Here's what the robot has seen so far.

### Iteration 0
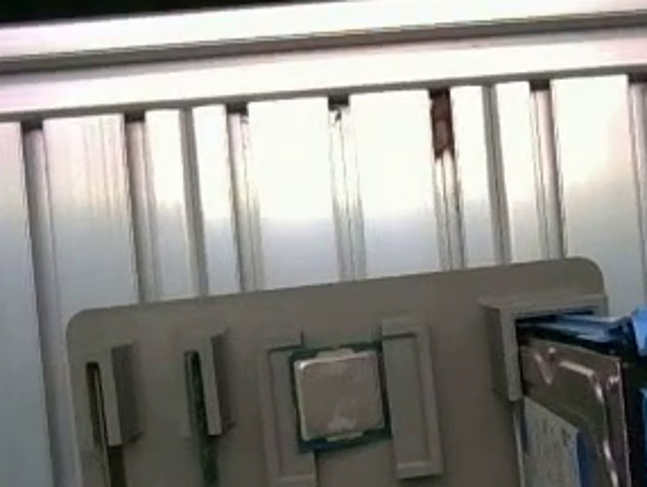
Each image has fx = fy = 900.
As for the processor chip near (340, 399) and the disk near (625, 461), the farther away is the processor chip.

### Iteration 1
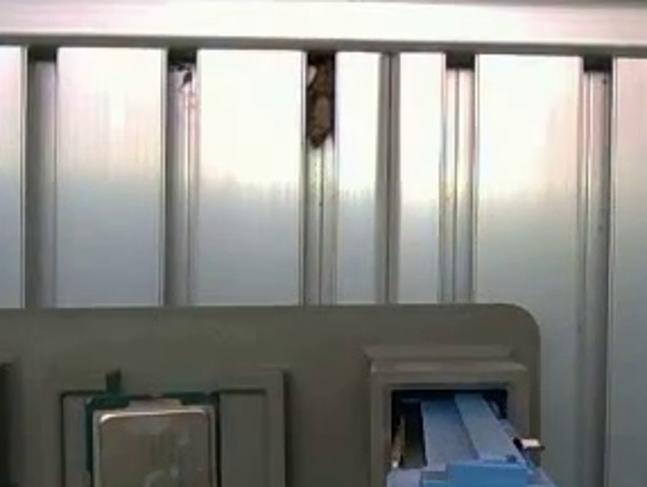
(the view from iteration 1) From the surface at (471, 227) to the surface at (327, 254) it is 1.7 inches.
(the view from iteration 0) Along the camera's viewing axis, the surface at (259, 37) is 14.1 inches out.
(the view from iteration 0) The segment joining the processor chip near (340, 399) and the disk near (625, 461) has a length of 6.1 inches.
